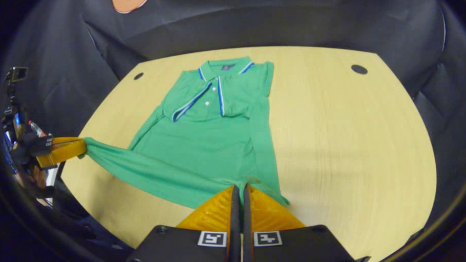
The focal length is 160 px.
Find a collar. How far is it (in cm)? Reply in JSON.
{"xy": [240, 63], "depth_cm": 49.7}
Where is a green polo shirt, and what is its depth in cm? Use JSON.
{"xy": [199, 150], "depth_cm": 30.3}
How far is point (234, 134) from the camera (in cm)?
31.5
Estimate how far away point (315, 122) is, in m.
0.299
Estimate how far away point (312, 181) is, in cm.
22.3
